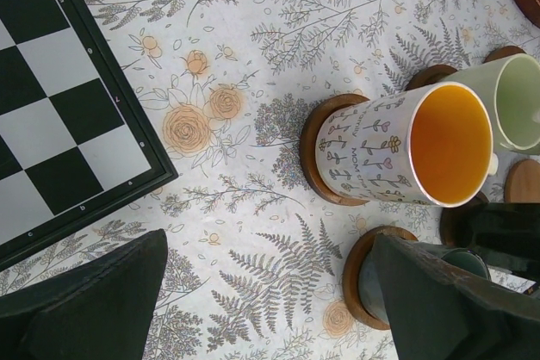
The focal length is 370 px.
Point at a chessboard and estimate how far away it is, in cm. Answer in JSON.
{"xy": [37, 152], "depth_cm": 24.1}
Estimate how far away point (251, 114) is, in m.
0.33
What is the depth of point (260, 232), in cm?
33.6
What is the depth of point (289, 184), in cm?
34.6
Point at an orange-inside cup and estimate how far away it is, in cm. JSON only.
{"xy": [450, 138], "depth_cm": 29.4}
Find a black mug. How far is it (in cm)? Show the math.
Position in the image: (534, 240)
Edges: (526, 278), (528, 203)
Span in pixels = sqrt((528 - 526)**2 + (278 - 203)**2) = 75 px
Real span ~ 7.5 cm
Distance = focal length * real span / span in pixels = 370 * 7.5 / 75 = 37.0 cm
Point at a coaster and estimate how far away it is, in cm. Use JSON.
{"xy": [306, 141], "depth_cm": 34.0}
